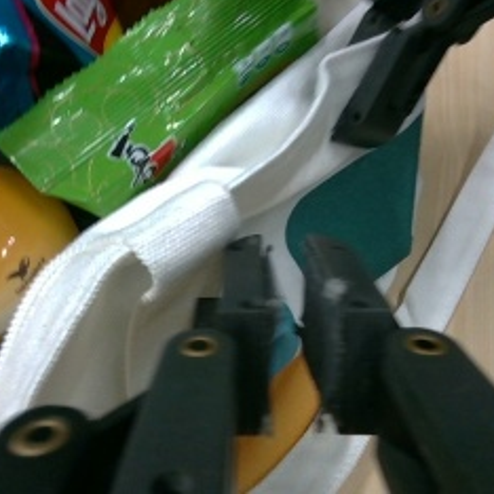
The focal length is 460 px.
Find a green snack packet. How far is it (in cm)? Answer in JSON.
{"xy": [161, 104], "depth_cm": 14.2}
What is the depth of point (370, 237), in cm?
19.7
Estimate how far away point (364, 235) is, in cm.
19.3
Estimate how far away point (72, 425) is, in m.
0.058
